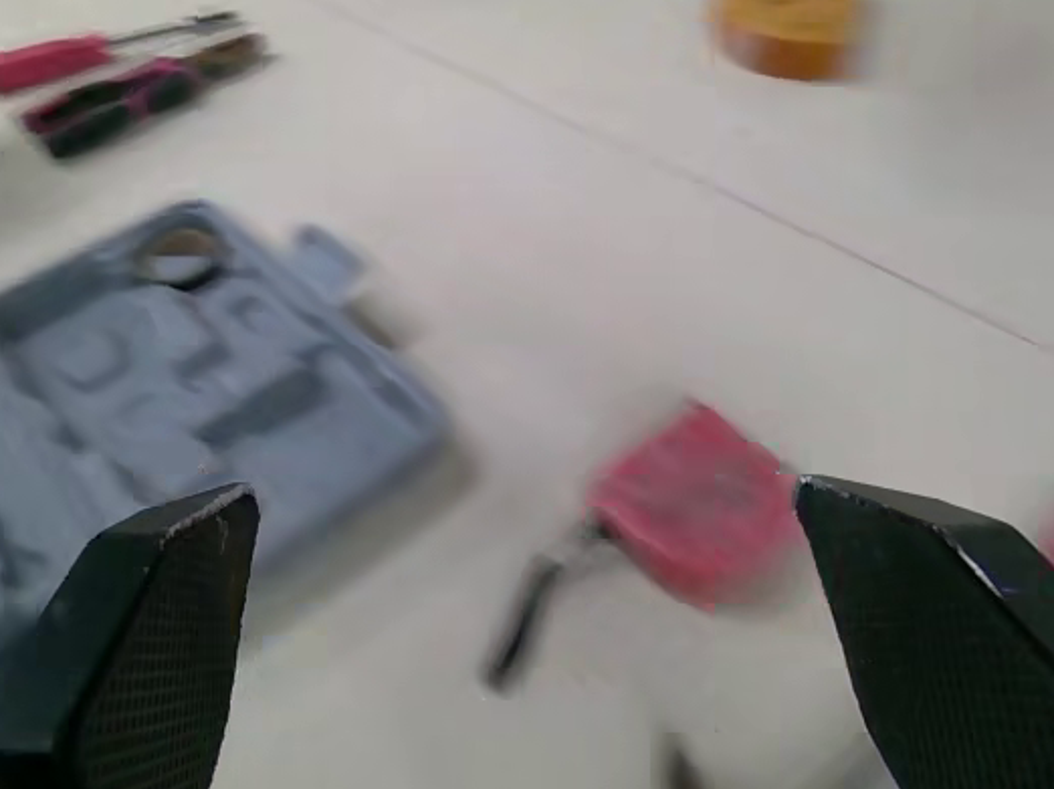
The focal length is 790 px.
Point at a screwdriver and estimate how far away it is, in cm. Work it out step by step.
Pixel: (95, 114)
Edge pixels: (40, 140), (256, 35)
Apparent span = √((256 - 40)² + (140 - 35)²) = 240 px
Real span ≈ 14.9 cm
Depth = focal length · real span / apparent span = 790 · 14.9 / 240 = 49.0 cm
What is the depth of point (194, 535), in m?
0.081
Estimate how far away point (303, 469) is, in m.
0.286
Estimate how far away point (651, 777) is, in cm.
21.5
